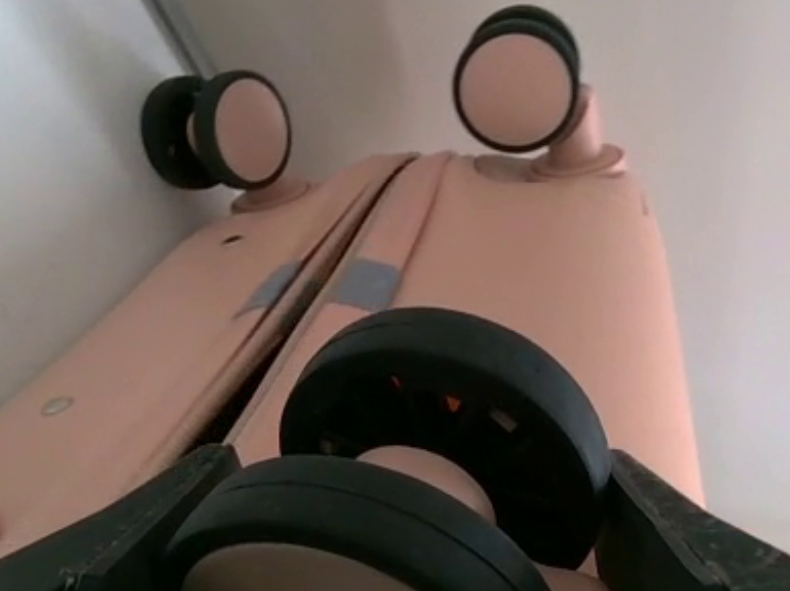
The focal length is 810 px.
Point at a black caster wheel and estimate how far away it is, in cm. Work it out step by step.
Pixel: (241, 115)
Edge pixels: (242, 70), (242, 189)
Span in the image = 189 - 70 = 119 px
True span ~ 5.5 cm
Depth = focal length * true span / span in the image = 810 * 5.5 / 119 = 37.4 cm
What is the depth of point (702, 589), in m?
0.08
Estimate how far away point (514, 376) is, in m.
0.10
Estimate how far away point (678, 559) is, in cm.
9.1
